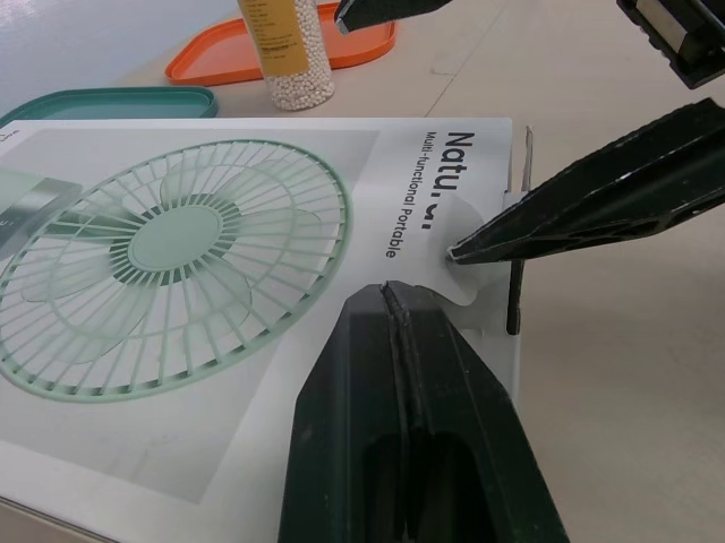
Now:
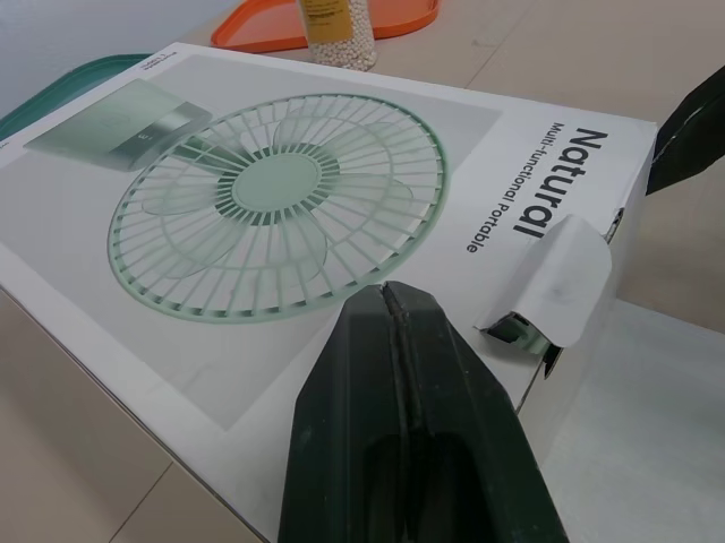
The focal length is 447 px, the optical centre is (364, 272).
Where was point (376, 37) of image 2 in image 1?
[333, 68]
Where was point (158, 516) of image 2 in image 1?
out of view
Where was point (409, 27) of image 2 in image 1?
[367, 57]
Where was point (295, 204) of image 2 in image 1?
[203, 254]
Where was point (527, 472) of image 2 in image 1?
on the gripper
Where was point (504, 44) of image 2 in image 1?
[461, 71]
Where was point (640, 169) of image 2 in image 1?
moved
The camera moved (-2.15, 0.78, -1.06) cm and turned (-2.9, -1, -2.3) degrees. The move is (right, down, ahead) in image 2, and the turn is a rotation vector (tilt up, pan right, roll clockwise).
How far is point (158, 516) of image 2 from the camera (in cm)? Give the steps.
Same point in image 1: out of view, so can't triangulate
Estimated depth ≈ 15.3 cm
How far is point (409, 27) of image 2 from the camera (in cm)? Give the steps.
Same point in image 1: (367, 57)
Lens distortion: small
Without the rotation = (367, 57) rotated by (2.9, 1, 2.3) degrees = (384, 29)
Disparity in x = 384 − 409 = -25 px
Pixels from centre = 384 − 364 = 20 px
Depth = (focal length × move right − pixels from centre × move ahead) / disparity = (447 × (-2.15) − 20 × (-1.06)) / (-25) = (-961.05 − (-21.2)) / (-25) = -939.85 / (-25) = 37.6 cm
